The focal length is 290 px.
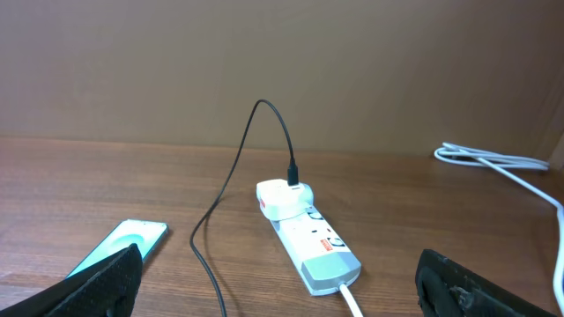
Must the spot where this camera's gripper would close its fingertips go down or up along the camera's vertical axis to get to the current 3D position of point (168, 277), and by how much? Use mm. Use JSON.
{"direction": "down", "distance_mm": 99}

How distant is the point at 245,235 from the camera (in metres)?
0.384

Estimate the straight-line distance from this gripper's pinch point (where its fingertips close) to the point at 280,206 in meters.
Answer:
0.272

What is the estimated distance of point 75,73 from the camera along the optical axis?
601mm

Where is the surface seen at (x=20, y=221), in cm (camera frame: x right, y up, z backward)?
(-36.1, -8.9, -39.5)

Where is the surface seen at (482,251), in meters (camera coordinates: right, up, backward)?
(0.265, -0.123, -0.369)

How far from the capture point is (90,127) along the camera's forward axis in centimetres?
65.3

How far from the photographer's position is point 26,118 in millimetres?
650

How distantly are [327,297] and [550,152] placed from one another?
25.94 inches

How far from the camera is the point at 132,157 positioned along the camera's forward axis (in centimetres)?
59.3

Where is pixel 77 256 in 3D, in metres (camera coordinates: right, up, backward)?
(-0.241, -0.119, -0.339)

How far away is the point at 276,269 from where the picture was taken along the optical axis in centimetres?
33.3

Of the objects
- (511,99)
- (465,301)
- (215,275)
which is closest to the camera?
(465,301)

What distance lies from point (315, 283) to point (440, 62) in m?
0.502

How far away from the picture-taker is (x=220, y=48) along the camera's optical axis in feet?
1.864

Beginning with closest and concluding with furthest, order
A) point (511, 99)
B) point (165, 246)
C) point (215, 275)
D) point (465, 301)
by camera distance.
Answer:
point (465, 301)
point (215, 275)
point (165, 246)
point (511, 99)

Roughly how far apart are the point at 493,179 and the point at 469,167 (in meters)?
0.050

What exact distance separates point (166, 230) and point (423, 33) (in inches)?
22.16

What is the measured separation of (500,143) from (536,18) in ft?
0.816

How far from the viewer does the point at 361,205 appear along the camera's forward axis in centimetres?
45.5

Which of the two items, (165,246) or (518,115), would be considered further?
(518,115)

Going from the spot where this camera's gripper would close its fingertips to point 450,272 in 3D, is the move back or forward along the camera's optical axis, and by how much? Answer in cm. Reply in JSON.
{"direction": "back", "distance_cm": 1.8}

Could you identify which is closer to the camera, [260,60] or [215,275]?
[215,275]

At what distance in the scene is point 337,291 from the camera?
0.306 meters

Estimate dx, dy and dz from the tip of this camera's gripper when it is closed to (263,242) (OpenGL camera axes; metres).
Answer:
(-0.021, -0.076, -0.277)

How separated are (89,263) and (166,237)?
87 millimetres

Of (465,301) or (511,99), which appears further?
(511,99)
